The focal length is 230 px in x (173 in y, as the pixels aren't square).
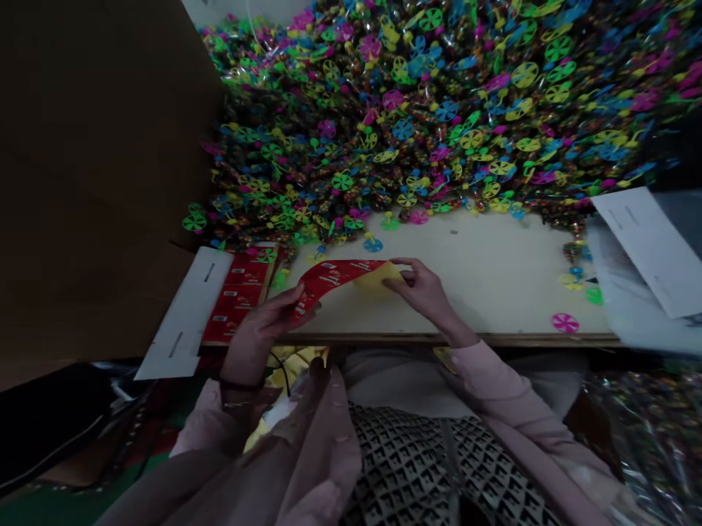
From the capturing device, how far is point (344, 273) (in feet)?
1.05

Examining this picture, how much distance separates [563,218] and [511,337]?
1.173 feet

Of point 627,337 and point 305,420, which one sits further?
point 627,337

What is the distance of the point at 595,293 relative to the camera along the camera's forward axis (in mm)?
446

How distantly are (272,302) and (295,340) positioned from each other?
14.0 centimetres

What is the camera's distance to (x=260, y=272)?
0.49 meters

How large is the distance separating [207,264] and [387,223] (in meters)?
0.40

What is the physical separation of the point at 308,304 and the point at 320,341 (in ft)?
0.56

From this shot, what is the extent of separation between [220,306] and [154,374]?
16.5cm

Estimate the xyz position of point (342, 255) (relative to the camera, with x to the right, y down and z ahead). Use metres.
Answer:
(-0.019, -0.023, 0.516)

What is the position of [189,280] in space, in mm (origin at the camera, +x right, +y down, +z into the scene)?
(-318, 46, 461)

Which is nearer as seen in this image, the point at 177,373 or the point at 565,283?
the point at 177,373

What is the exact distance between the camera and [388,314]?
1.382 ft

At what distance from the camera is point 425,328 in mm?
431

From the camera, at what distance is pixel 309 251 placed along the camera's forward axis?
51.5 cm

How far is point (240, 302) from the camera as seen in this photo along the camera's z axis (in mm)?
461

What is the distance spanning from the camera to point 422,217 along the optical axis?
20.95 inches

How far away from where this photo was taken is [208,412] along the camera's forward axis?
29.1cm

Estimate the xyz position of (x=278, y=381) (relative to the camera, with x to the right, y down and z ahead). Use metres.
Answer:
(-0.300, 0.654, 0.974)

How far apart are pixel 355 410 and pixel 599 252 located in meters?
0.61
